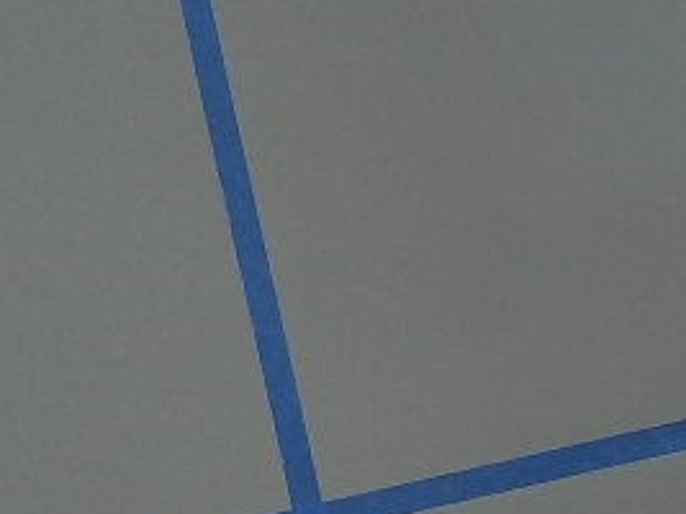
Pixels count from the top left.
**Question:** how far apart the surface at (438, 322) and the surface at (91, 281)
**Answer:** Around 0.115 m, point to point.

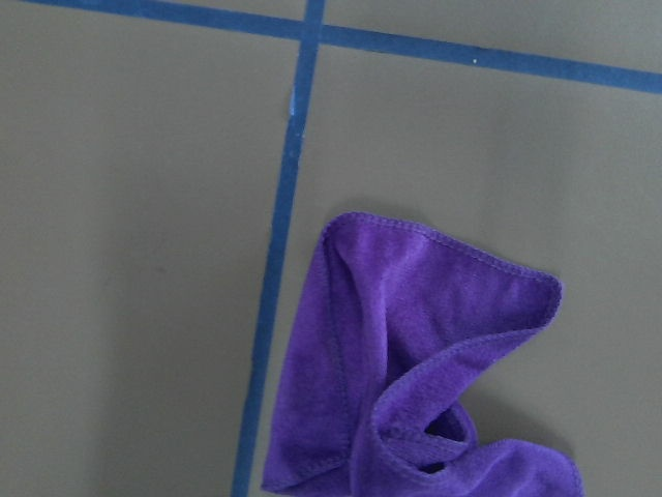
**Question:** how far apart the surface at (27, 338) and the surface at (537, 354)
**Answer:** Around 0.290 m, point to point.

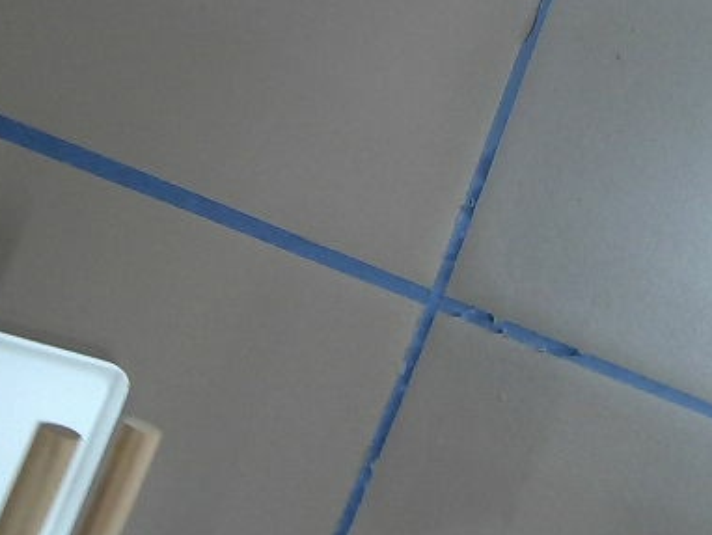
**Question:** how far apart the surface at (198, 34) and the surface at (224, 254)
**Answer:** Around 0.111 m, point to point.

